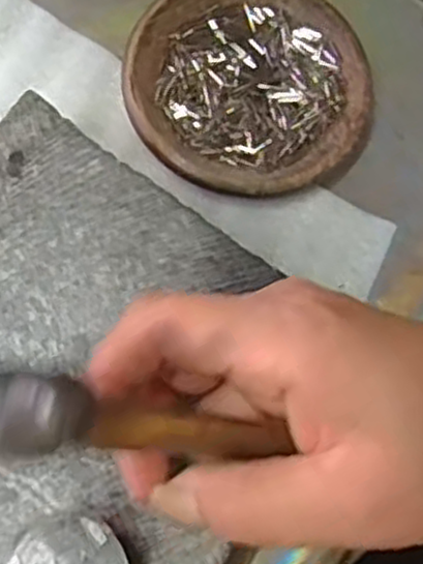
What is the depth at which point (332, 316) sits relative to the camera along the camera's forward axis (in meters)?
0.204

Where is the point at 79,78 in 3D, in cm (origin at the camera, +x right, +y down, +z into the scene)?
(-6.3, -9.7, 35.4)

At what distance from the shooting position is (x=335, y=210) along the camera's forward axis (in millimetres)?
359

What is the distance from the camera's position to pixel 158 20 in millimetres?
356

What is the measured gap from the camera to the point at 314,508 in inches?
8.09

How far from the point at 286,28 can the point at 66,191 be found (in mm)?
156

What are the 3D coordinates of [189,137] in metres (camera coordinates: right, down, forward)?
(-0.010, -0.066, 0.346)

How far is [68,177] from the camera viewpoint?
0.917 feet

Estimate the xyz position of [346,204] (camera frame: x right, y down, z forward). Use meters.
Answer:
(0.060, -0.036, 0.360)

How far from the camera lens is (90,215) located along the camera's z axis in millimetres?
278

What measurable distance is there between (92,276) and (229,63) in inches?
5.76

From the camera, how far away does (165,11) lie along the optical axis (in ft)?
1.172

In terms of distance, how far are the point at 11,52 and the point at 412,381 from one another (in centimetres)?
24.9

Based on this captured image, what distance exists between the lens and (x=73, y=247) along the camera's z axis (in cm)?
27.4

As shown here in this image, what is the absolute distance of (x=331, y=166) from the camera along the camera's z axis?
34.5cm

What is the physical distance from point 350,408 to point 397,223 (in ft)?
0.573

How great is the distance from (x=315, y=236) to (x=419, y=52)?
114 millimetres
